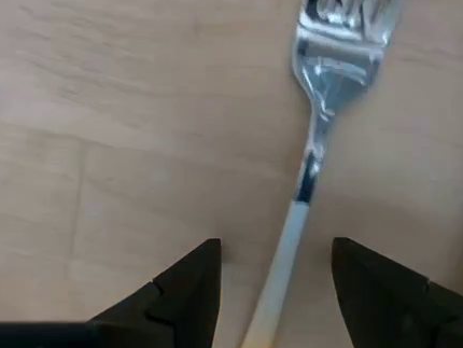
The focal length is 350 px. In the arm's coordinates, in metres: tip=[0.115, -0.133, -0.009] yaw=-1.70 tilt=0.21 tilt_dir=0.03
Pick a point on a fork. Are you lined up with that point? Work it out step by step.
Fork: at (310, 174)
Going straight down, the gripper lands at: (274, 247)
Error right in the image ≈ 0.011 m
Error up in the image ≈ 0.024 m
Image right, in the arm's axes = (cos(yaw), sin(yaw)) = (cos(-1.70), sin(-1.70)) = (-0.129, -0.992)
Image up, in the arm's axes = (-sin(yaw), cos(yaw)) = (0.992, -0.129)
Move = error right * image right + error up * image up = 0.011 * (-0.129, -0.992) + 0.024 * (0.992, -0.129) = (0.022, -0.014) m
New position = tip + move = (0.115, -0.133) + (0.022, -0.014) = (0.137, -0.147) m
Distance to move = sqrt(0.022^2 + (-0.014)^2) = 0.026 m
Lined up (within 0.02 m)? 0.026 >= 0.02, so no
